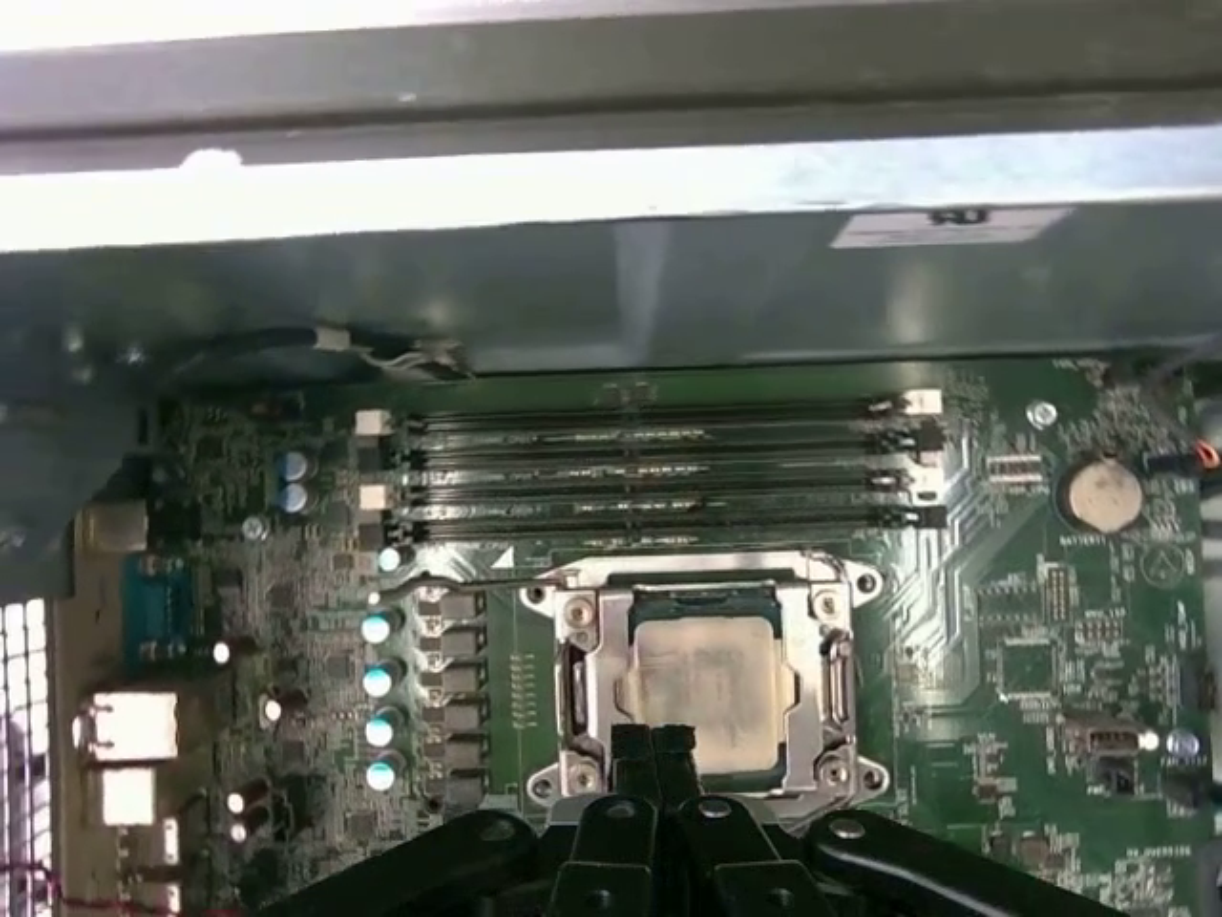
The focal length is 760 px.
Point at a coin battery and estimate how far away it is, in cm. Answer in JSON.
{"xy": [1102, 493], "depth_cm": 20.8}
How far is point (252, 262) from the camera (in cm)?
12.3
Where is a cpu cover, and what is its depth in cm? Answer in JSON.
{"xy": [575, 694], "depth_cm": 21.3}
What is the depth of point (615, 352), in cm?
20.1
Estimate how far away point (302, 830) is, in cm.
21.8
